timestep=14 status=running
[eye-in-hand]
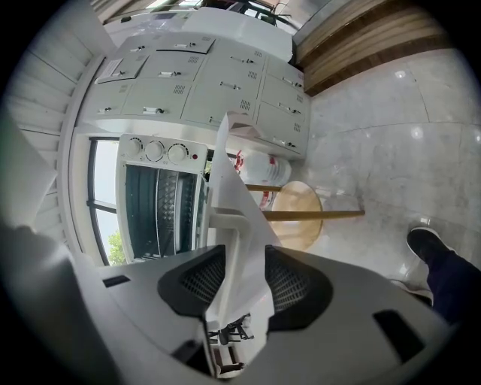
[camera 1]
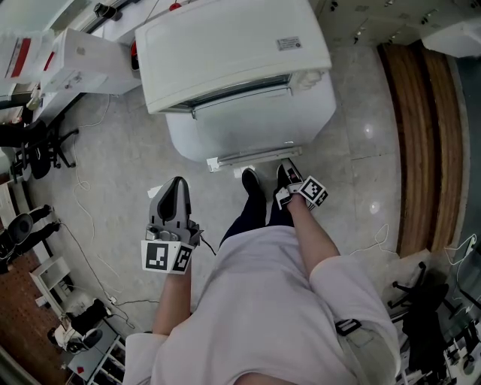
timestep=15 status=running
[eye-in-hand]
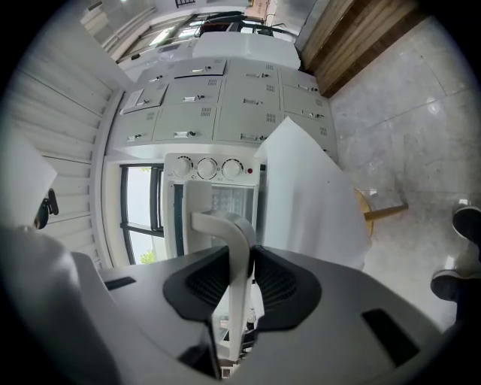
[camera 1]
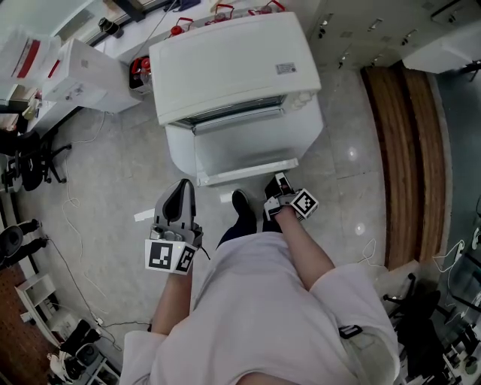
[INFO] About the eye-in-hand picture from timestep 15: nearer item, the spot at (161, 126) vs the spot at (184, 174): The spot at (184, 174).
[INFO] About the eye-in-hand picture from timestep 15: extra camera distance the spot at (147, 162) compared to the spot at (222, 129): 22.1 inches.
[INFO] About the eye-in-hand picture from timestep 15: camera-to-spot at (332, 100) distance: 27.4 inches.
